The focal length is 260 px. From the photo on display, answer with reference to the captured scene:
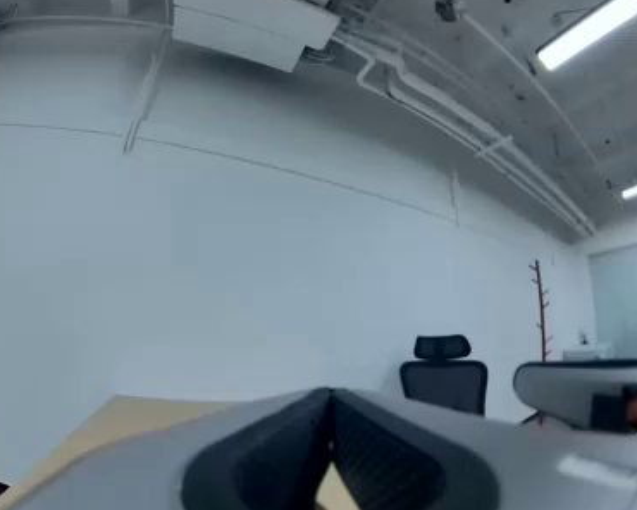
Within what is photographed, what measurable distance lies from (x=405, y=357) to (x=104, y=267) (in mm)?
1786

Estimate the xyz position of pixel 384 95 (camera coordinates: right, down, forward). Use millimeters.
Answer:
(439, -1058, 1547)

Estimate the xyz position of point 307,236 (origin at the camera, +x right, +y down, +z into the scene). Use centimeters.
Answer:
(-6.4, -10.4, 148.2)

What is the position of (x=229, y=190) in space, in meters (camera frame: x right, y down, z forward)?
(-0.480, -0.353, 1.349)

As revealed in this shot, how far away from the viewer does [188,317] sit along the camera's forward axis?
1.129 metres

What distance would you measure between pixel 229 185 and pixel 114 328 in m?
0.923

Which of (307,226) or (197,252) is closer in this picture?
(197,252)

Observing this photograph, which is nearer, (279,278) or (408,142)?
(279,278)

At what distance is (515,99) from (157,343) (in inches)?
134.48

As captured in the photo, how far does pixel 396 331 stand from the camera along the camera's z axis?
159.9cm

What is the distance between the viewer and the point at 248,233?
4.402 ft

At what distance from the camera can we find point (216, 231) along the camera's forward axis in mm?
1271

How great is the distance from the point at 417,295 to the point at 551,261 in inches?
116.19

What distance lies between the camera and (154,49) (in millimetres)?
1296

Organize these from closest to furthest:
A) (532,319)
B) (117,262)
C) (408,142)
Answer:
(117,262) < (408,142) < (532,319)

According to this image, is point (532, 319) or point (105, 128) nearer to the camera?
point (105, 128)

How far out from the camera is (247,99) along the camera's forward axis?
5.002 ft

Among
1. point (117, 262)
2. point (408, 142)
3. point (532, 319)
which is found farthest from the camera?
point (532, 319)

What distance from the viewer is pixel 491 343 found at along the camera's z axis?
2.008 meters

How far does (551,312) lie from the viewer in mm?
2710

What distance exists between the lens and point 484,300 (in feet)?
6.778

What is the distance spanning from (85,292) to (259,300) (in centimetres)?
84.6

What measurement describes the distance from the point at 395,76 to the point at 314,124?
0.644m
